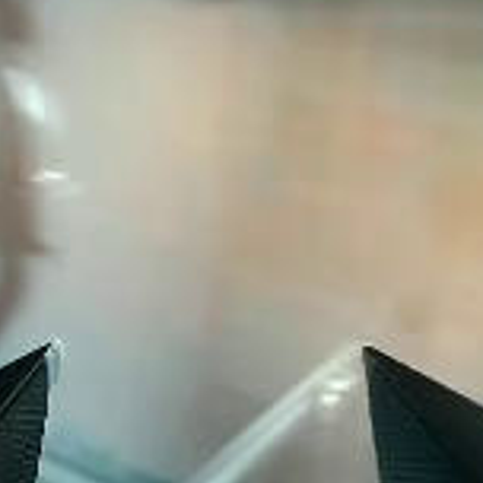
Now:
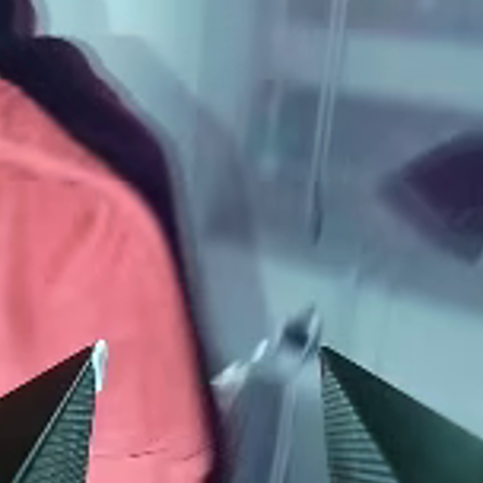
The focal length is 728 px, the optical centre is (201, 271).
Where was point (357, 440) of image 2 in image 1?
on the gripper
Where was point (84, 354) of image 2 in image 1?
on the gripper
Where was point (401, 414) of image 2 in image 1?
on the gripper
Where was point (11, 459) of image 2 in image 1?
on the gripper
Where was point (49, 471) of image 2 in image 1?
on the gripper
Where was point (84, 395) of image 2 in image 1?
on the gripper
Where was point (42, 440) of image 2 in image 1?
on the gripper
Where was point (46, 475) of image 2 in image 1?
on the gripper
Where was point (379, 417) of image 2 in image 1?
on the gripper
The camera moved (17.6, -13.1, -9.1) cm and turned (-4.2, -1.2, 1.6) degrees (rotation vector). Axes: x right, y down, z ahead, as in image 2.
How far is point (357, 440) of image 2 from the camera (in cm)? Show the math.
Same point in image 1: it moves with the camera, so can't triangulate
Depth ≈ 16.4 cm
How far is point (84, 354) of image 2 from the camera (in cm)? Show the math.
Same point in image 1: it moves with the camera, so can't triangulate
Depth ≈ 19.1 cm
